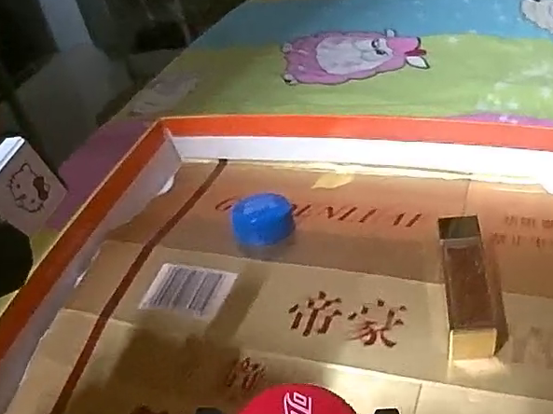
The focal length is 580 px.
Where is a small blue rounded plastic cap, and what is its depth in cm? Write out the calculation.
Position in the image: (263, 220)
Opposite edges: (232, 222), (293, 217)
Size in the image = sqrt((293 - 232)^2 + (222 - 217)^2) = 61 px
Physical size ≈ 3.0 cm
Distance = focal length * physical size / size in the image = 580 * 3.0 / 61 = 28.5 cm
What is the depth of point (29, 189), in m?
0.153
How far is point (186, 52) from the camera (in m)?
0.511
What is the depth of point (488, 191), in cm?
28.1
